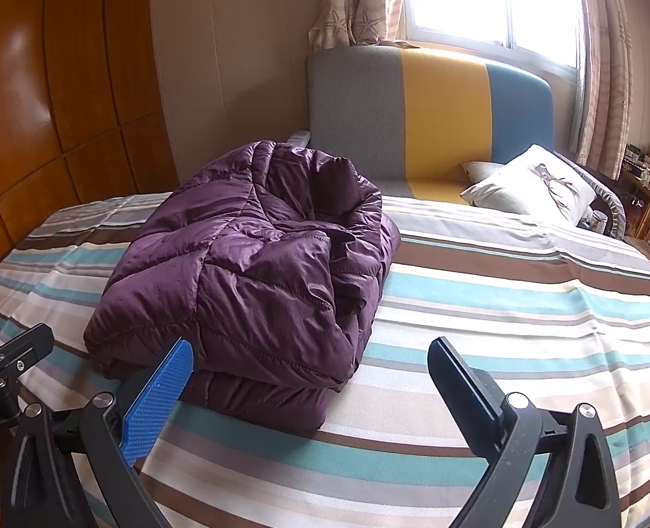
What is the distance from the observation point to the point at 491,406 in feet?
0.213

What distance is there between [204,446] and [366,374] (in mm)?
143

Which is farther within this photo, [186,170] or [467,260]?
[186,170]

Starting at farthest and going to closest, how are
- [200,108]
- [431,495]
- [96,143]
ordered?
[200,108]
[96,143]
[431,495]

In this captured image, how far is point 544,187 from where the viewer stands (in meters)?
0.670

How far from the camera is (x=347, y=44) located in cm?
102.4

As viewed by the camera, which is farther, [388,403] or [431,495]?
[388,403]

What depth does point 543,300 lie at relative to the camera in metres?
0.284

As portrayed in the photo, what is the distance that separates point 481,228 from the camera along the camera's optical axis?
41.2 cm

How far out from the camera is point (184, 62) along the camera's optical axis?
4.087 ft

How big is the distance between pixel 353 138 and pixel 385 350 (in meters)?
1.031

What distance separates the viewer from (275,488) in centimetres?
15.0

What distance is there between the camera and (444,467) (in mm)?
155

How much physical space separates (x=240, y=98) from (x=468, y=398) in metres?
1.692

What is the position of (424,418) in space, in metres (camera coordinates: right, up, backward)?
(0.078, -0.118, -0.191)

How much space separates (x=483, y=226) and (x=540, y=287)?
0.147 m

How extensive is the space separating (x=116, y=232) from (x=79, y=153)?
88.5cm

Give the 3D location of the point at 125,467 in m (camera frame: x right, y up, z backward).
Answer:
(-0.043, -0.045, -0.039)

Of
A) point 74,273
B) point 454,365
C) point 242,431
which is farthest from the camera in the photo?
point 74,273

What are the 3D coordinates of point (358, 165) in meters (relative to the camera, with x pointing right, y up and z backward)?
(0.139, 0.404, -1.135)

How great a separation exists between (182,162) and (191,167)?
7.7 centimetres

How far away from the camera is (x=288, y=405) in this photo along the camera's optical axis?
0.186 m
